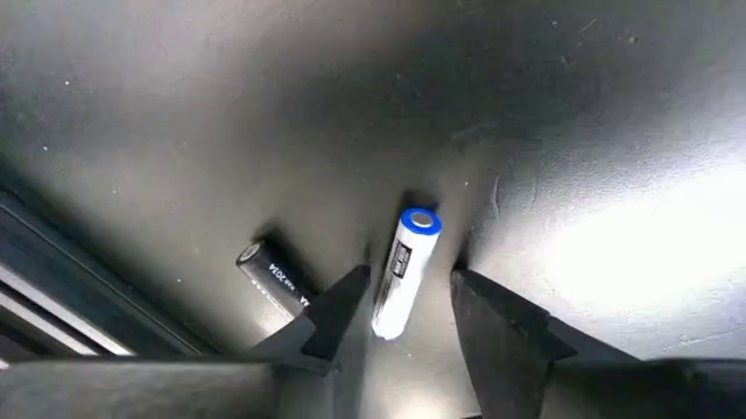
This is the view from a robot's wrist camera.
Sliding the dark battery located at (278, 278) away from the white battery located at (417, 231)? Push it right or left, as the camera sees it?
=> left
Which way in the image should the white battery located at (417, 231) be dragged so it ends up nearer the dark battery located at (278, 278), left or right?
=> left
